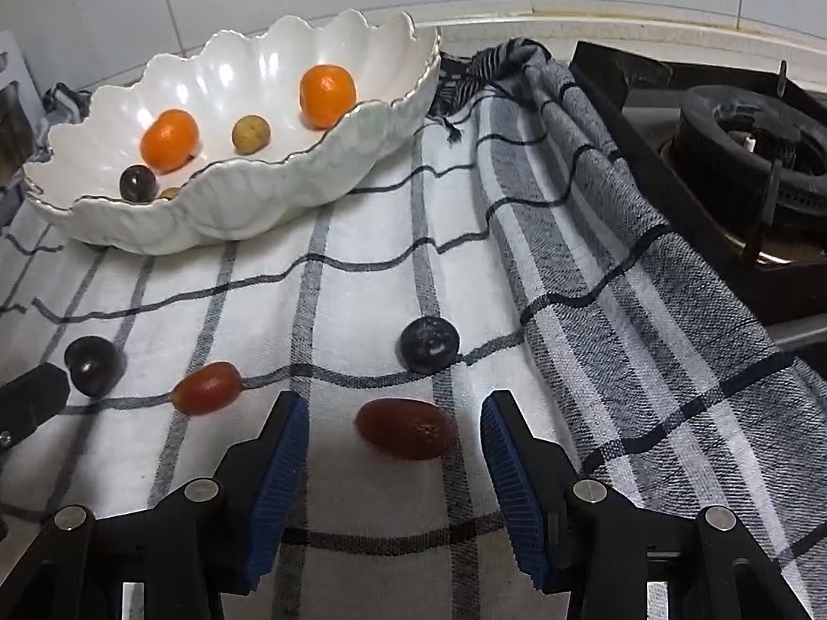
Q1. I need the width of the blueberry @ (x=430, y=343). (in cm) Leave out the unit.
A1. 2.3

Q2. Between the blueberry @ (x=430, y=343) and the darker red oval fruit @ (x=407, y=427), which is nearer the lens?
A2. darker red oval fruit

